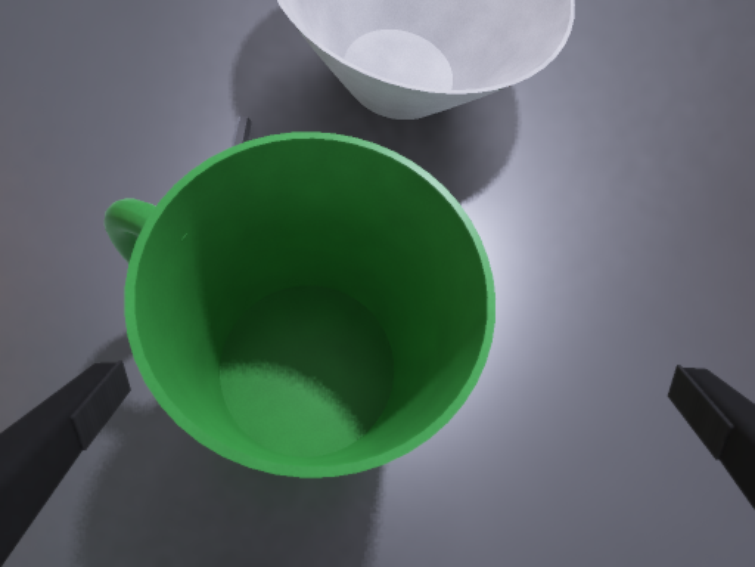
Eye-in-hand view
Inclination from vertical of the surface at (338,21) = 33°
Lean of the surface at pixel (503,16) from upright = 32°
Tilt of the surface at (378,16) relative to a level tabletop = 57°
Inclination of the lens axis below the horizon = 66°
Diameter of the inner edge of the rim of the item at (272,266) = 3 inches
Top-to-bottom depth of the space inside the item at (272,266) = 4 inches
